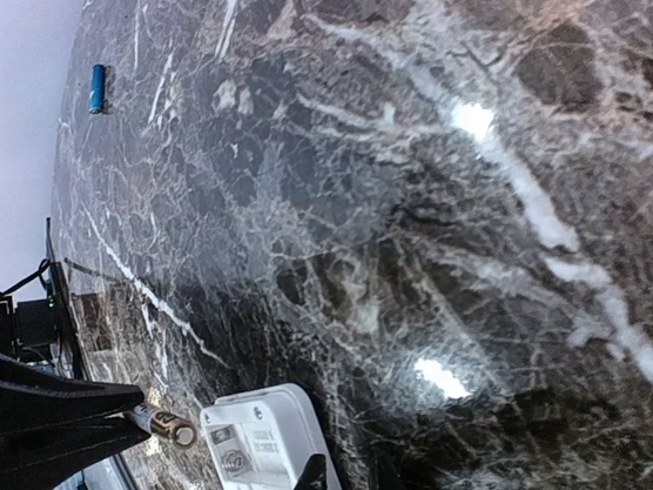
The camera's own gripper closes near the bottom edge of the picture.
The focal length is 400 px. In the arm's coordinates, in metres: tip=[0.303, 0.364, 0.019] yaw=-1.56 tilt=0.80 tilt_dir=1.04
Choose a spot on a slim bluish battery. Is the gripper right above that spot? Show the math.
Slim bluish battery: at (98, 71)
Going straight down, the gripper lands at: (365, 459)
Gap right in the image ≈ -0.259 m
Gap up in the image ≈ 0.196 m
Image right, in the arm's axes = (cos(yaw), sin(yaw)) = (cos(-1.56), sin(-1.56)) = (0.011, -1.000)
Image up, in the arm's axes = (-sin(yaw), cos(yaw)) = (1.000, 0.011)
Move = gap right × image right + gap up × image up = -0.259 × (0.011, -1.000) + 0.196 × (1.000, 0.011) = (0.193, 0.261) m
Target = tip + move = (0.303, 0.364) + (0.193, 0.261) = (0.496, 0.625) m
Distance to move = √(0.193² + 0.261²) = 0.325 m
Lined up (within 0.02 m)? 0.325 ≥ 0.02, so no
